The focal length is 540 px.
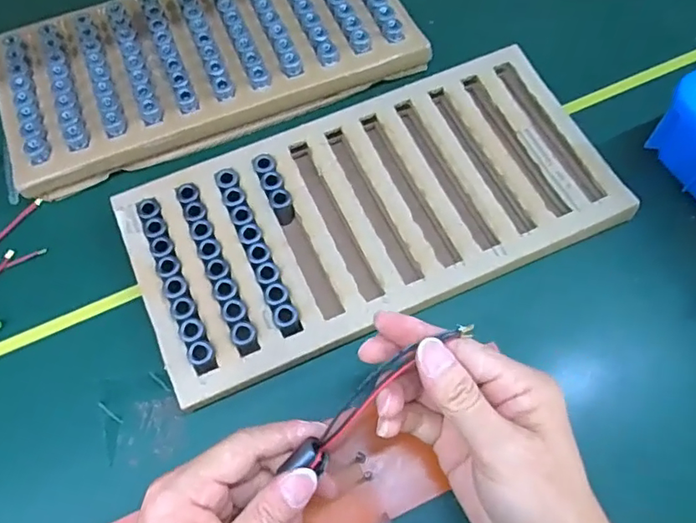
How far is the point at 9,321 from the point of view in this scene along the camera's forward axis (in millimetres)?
407

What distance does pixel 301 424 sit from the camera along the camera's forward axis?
1.007 feet

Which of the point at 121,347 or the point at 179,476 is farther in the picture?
the point at 121,347

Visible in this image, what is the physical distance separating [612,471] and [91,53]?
607mm

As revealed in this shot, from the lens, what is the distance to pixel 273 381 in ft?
1.25

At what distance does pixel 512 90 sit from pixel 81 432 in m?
0.42

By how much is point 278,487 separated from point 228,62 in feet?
1.14

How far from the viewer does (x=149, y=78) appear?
464 mm

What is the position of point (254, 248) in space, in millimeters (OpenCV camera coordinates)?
(-68, -9, 395)

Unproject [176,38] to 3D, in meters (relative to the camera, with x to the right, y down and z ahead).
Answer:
(-0.154, -0.201, 0.486)

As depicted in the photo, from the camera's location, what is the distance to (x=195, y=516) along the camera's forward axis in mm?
272

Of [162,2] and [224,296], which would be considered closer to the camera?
[224,296]

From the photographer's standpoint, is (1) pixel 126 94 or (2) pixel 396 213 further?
(1) pixel 126 94

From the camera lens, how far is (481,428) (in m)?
0.27

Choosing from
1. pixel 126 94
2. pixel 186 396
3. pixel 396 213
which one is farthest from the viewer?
pixel 126 94

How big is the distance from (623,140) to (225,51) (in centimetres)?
34.9

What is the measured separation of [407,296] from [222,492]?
0.579ft

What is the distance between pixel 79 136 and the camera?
1.418 ft

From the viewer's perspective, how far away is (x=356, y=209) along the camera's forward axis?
415 millimetres

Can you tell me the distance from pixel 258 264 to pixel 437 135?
0.18 meters

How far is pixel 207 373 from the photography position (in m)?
0.36

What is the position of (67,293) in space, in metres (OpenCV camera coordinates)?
(-0.221, 0.025, 0.421)

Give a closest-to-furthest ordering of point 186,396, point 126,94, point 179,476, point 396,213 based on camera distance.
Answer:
point 179,476 < point 186,396 < point 396,213 < point 126,94
